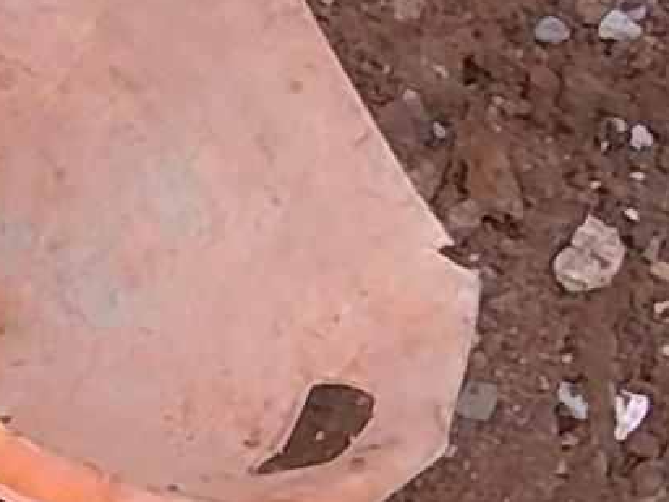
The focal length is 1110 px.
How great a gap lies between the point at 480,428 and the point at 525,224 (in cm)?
14.6

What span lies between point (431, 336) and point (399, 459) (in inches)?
5.19

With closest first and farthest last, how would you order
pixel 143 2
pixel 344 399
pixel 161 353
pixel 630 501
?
pixel 161 353 < pixel 143 2 < pixel 344 399 < pixel 630 501

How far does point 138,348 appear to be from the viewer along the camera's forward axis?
0.512 meters

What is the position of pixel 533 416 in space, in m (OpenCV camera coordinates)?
(0.131, 0.110, 0.723)

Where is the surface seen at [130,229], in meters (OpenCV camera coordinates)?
(-0.097, -0.010, 0.534)

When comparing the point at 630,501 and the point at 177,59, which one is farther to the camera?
the point at 630,501

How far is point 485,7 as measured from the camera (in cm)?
81.9

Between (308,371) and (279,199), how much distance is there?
0.328ft

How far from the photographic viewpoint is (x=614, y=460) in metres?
0.807

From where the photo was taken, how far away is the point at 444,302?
2.014 ft

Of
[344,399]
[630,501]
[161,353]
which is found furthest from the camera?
[630,501]

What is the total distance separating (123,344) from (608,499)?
1.414 feet

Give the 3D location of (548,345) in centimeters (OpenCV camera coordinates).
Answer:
(14.2, 6.3, 72.9)

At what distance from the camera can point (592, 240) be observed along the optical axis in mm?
747

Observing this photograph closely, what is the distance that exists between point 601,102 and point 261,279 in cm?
36.9

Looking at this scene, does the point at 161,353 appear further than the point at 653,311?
No

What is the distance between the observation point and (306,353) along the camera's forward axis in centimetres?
55.9

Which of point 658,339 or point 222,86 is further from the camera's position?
point 658,339

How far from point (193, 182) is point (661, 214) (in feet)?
1.401

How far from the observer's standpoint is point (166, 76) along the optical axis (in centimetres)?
57.7

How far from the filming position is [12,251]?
49.5 cm

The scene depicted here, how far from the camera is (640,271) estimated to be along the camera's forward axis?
2.724 ft
